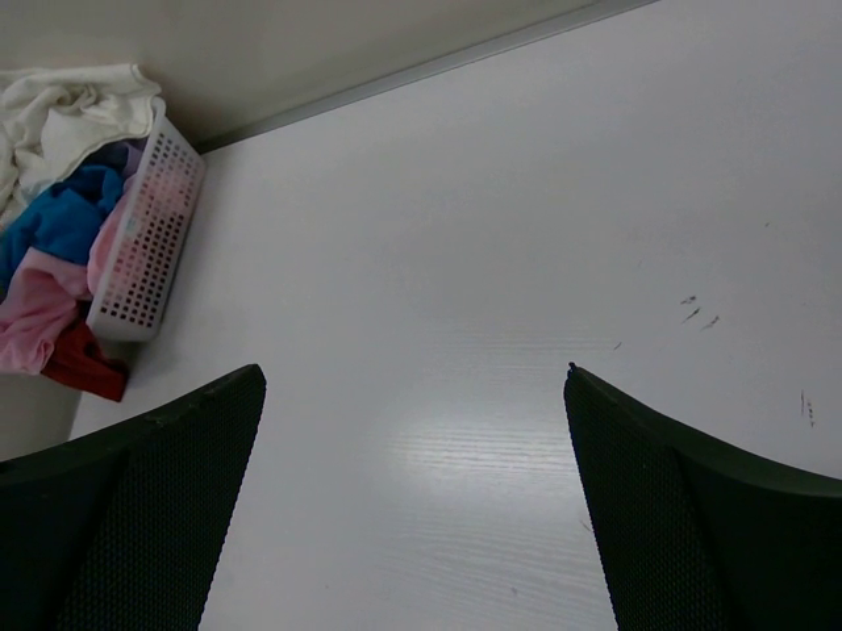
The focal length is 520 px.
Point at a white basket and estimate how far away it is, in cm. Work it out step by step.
Location: (126, 309)
Edges: (117, 341), (180, 135)
Size in pixels = sqrt((180 - 117)^2 + (341 - 135)^2) = 215 px
True size ≈ 28.8 cm
Distance from the camera = focal length * true size / size in pixels = 520 * 28.8 / 215 = 69.7 cm
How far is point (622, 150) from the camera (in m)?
0.43
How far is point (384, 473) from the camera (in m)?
0.45
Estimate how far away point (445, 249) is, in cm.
49.7
